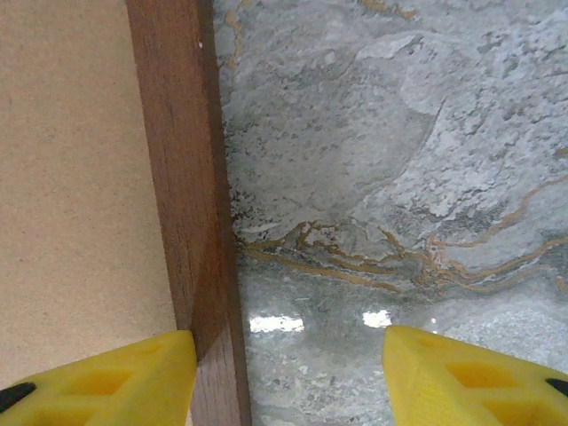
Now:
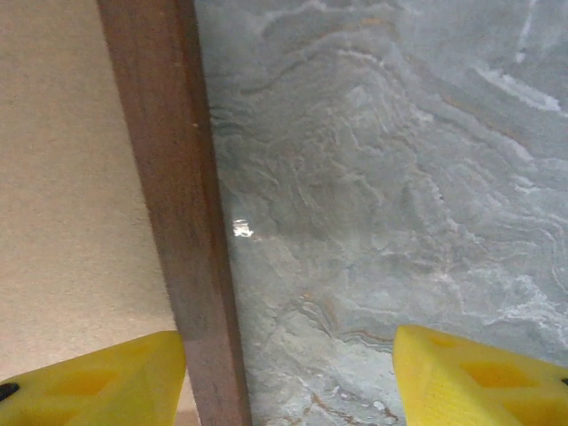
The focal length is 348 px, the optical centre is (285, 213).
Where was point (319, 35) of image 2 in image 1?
out of view
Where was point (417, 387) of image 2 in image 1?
on the gripper
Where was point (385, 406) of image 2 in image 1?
out of view
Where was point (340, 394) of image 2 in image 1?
out of view
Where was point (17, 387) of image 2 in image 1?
on the gripper
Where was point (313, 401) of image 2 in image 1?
out of view
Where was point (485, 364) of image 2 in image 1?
on the gripper
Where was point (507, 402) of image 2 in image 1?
on the gripper
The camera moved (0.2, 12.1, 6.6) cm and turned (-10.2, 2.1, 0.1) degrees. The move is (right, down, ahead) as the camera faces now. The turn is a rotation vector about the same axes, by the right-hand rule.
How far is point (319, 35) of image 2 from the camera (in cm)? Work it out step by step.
In image 1: out of view, so can't triangulate
Estimated depth ~ 8.0 cm
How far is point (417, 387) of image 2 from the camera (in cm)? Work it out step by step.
In image 1: it moves with the camera, so can't triangulate
Estimated depth ~ 7.9 cm
